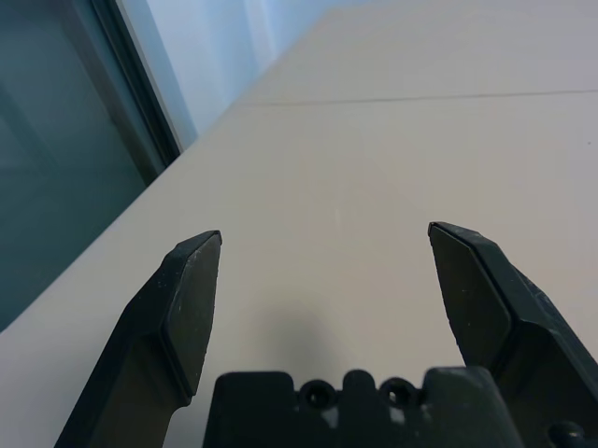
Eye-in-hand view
The distance from the camera to the spot at pixel (570, 399) is 6.7 cm.
Between the spot at pixel (201, 224) and the spot at pixel (246, 388), the one that comes first in depth is the spot at pixel (246, 388).
The distance from the camera to the spot at pixel (143, 428) is 7.5 cm.
Going straight from the spot at pixel (78, 430) to the spot at pixel (570, 399) covers 8.7 cm.
From the lens, the spot at pixel (78, 430) is about 6.1 cm away.
Relative to the camera, the spot at pixel (571, 382) sits at a depth of 6.7 cm.
The straight-line distance between the spot at pixel (571, 382) and the spot at pixel (94, 387) is 8.8 cm.
